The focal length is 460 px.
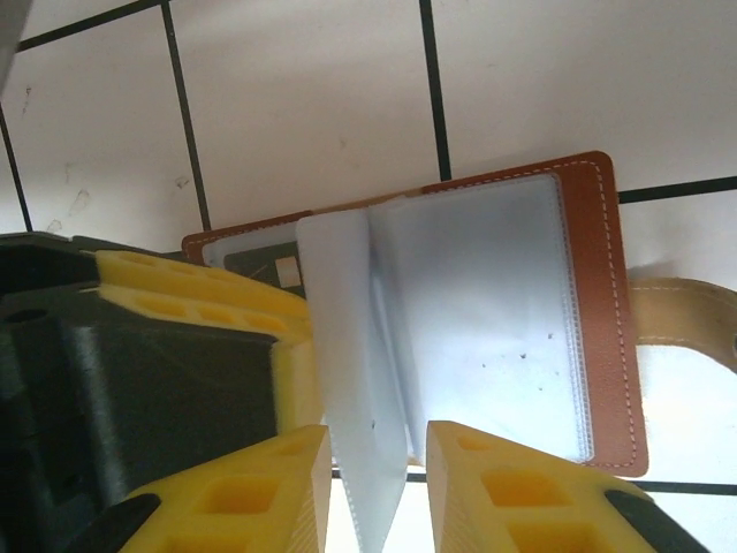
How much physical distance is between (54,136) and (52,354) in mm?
172

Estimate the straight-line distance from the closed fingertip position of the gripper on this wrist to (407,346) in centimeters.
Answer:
7.3

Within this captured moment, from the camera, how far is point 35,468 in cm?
7.7

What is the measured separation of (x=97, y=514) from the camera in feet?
0.283

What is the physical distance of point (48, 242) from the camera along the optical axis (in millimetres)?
113

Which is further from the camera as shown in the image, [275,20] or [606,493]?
[275,20]

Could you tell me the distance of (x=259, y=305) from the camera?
0.441 feet

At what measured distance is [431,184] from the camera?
0.159 meters

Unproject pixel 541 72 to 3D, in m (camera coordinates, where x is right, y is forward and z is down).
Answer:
(0.055, 0.143, -0.066)

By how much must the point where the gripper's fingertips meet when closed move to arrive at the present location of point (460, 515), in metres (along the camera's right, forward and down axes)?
(0.011, -0.030, -0.002)

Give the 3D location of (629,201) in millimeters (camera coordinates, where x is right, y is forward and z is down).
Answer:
(82, 142, -25)

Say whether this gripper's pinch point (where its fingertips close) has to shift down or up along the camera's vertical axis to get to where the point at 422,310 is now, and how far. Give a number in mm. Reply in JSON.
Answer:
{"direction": "up", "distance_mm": 24}

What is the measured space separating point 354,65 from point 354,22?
1.4cm

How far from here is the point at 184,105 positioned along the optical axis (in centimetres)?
18.1

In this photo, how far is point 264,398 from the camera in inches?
3.74

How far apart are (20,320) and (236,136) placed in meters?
0.120

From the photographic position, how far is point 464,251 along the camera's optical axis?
15.4 centimetres

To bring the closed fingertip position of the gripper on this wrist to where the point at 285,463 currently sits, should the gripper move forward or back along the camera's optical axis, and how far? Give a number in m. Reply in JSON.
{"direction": "back", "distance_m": 0.020}

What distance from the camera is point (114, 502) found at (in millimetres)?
84

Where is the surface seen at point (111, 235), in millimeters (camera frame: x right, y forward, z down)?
(-116, 204, -21)

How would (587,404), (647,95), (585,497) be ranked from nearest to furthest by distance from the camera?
1. (585,497)
2. (647,95)
3. (587,404)

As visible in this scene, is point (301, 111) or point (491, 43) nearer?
point (491, 43)

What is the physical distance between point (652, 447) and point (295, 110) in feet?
0.569

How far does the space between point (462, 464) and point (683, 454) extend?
0.125 metres

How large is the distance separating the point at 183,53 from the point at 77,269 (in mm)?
108

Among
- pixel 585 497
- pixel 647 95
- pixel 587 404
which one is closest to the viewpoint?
pixel 585 497

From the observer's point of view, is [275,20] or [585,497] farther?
[275,20]
